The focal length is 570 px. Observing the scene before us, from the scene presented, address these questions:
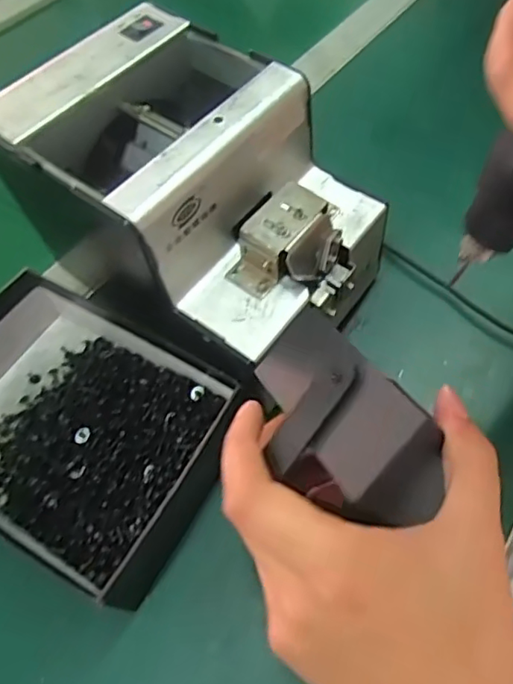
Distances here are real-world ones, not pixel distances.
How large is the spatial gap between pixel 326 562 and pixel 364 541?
14mm

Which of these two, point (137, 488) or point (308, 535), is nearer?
point (308, 535)

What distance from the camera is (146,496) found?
320mm

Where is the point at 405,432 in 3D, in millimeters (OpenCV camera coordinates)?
(54, 30, 203)

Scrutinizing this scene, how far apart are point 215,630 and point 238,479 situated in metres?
0.121

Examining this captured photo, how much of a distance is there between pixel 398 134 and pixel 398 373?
0.215 metres

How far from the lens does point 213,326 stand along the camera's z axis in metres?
0.293

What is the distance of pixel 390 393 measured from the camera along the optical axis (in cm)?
21.5

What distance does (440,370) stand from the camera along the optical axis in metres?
0.355

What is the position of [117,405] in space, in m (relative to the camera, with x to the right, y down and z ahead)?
(-0.077, 0.032, 0.354)

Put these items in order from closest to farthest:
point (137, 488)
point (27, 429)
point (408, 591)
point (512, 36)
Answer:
1. point (512, 36)
2. point (408, 591)
3. point (137, 488)
4. point (27, 429)

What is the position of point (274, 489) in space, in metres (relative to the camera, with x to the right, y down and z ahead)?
(0.009, 0.051, 0.218)

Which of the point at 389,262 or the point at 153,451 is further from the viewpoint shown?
the point at 389,262

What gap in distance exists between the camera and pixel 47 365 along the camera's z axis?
1.260 feet

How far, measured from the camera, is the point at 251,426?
0.239 m

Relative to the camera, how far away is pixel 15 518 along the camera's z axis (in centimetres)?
33.7

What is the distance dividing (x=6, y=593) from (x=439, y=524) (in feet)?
0.749

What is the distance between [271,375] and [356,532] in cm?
7.5

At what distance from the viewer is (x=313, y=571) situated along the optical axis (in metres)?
0.205

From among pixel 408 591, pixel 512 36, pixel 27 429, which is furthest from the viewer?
pixel 27 429

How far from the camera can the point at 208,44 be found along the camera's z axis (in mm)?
302

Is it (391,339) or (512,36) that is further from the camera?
(391,339)

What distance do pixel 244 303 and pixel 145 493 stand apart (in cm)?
11.1
